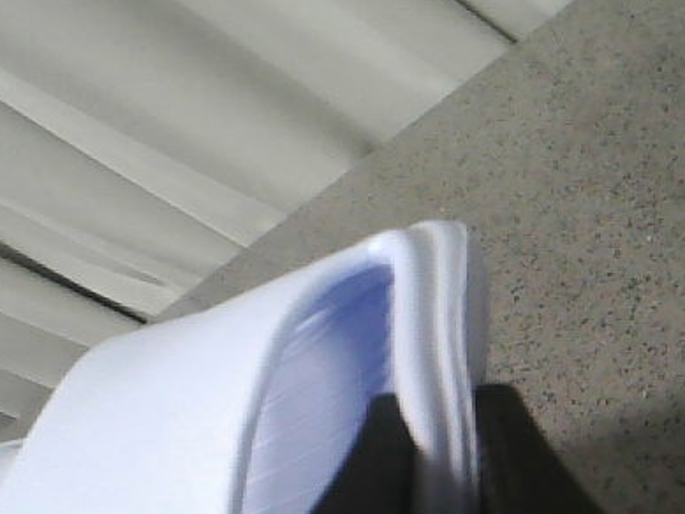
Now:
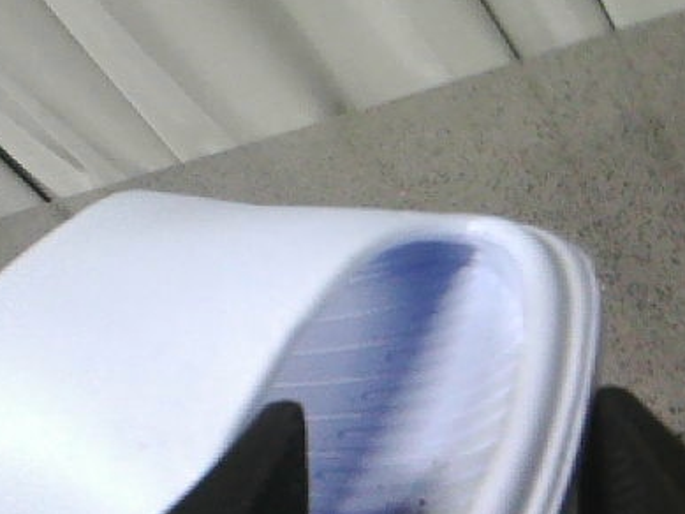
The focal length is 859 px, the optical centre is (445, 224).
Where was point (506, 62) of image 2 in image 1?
[503, 51]
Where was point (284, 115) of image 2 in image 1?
[320, 173]
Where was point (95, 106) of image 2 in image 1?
[153, 223]
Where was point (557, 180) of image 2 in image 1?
[580, 148]
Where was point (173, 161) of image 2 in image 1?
[238, 249]
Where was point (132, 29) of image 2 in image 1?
[158, 141]
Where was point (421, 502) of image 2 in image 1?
out of view
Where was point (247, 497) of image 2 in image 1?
on the gripper
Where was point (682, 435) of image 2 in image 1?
out of view
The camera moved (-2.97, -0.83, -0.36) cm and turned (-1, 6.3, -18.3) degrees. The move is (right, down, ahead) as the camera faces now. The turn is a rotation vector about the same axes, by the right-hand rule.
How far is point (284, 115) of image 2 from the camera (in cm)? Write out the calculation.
Same point in image 1: (320, 173)
Lens distortion: small
With the camera's turn undone = (320, 173) rotated by (1, -6.3, 18.3) degrees = (248, 104)
Shift in x = 248 − 284 = -36 px
Pixels from centre = 248 − 445 = -197 px
Depth = (focal length × move right − pixels from centre × move ahead) ÷ shift = (859 × (-2.97) − (-197) × (-0.36)) ÷ (-36) = (-2551.23 − 70.92) ÷ (-36) = -2622.15 ÷ (-36) = 72.8 cm
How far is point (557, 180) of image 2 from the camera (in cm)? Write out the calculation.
Same point in image 1: (580, 148)
Lens distortion: small
With the camera's turn undone = (580, 148) rotated by (1, -6.3, 18.3) degrees = (505, 165)
Shift in x = 505 − 557 = -52 px
Pixels from centre = 505 − 445 = 60 px
Depth = (focal length × move right − pixels from centre × move ahead) ÷ shift = (859 × (-2.97) − 60 × (-0.36)) ÷ (-52) = (-2551.23 − (-21.6)) ÷ (-52) = -2529.63 ÷ (-52) = 48.6 cm
